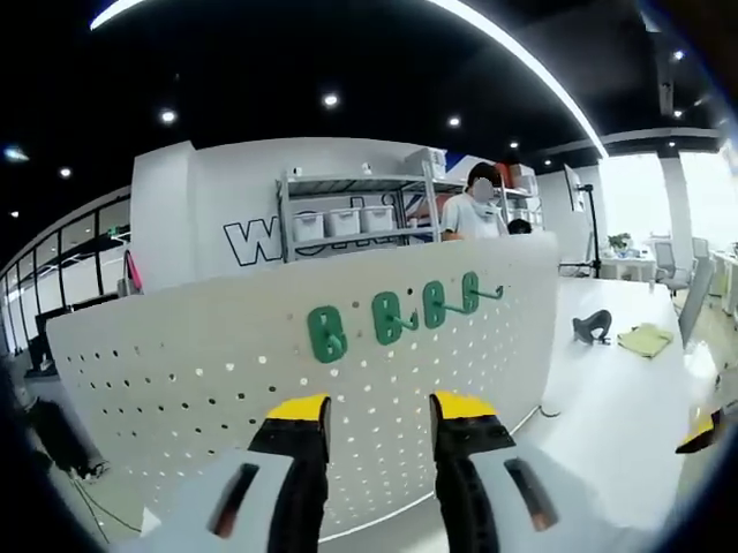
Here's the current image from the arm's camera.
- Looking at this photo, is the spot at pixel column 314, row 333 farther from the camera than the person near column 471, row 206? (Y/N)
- N
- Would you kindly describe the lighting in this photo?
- The room is brightly lit by ceiling lights and large windows, although the ceiling itself is dark.
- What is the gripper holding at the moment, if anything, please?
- Nothing; it's empty
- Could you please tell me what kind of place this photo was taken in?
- An office or workspace
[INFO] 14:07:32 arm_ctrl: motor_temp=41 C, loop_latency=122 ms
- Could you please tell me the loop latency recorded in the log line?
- The loop latency recorded in the log line is 122 ms.
